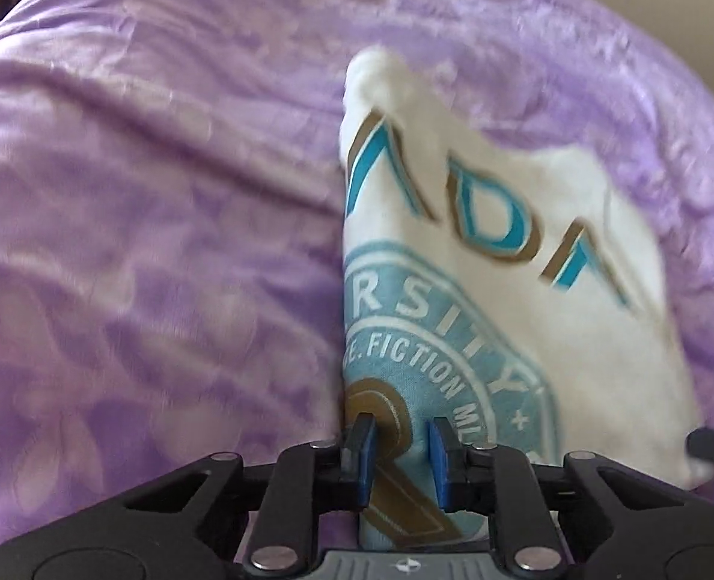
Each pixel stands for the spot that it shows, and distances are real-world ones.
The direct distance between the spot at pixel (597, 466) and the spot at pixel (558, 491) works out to 11 mm.
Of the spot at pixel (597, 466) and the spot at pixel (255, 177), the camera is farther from the spot at pixel (255, 177).
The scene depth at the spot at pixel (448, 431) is 125 mm.
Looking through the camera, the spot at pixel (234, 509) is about 84 mm away.
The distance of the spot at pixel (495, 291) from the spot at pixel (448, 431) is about 110 mm.
